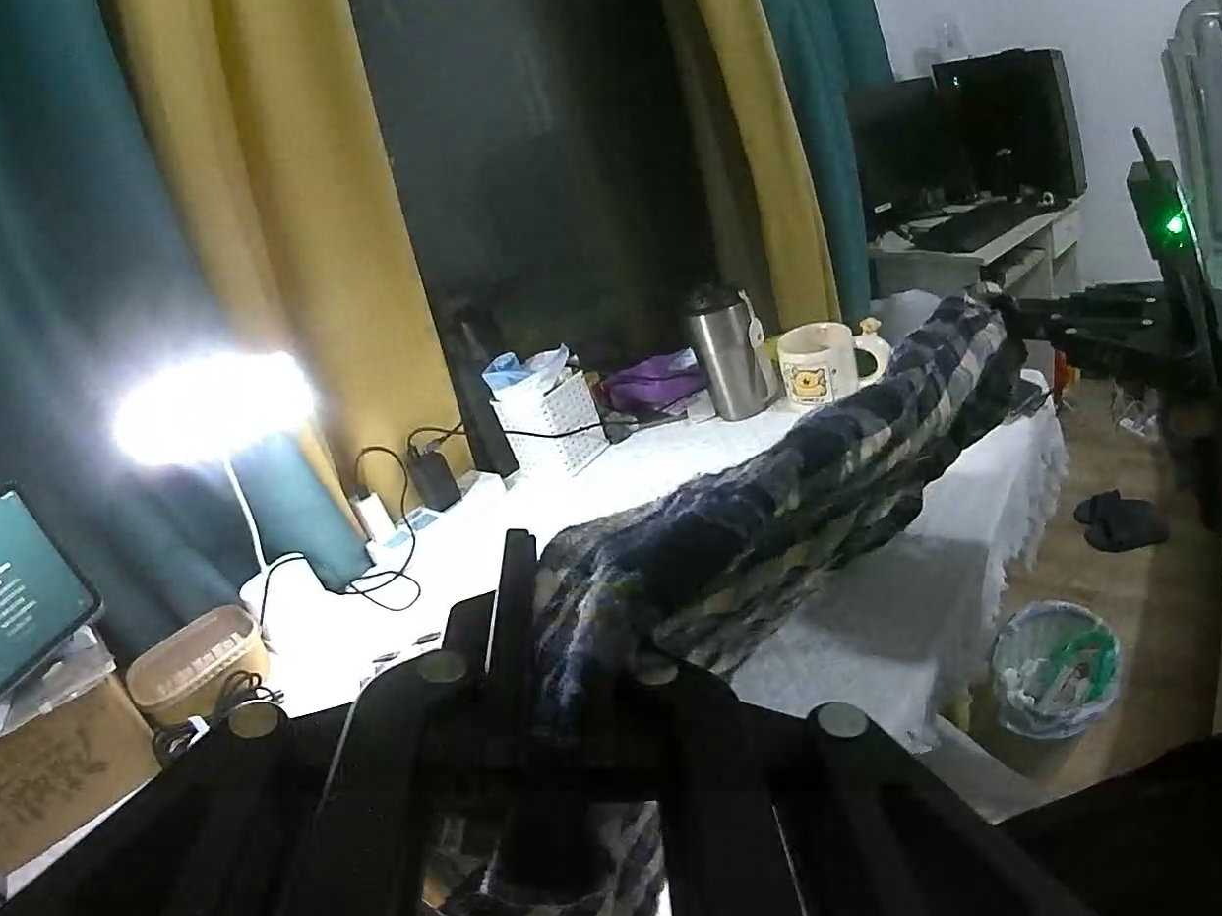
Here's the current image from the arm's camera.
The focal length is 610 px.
The photo shows the white perforated basket @ (563, 407), relative to the brown box @ (98, 759), on the right.
toward the brown box @ (98, 759), the camera-relative depth direction for the white perforated basket @ (563, 407): closer
Toward the brown box @ (98, 759), the white perforated basket @ (563, 407) must move in the image in this vertical direction: down.
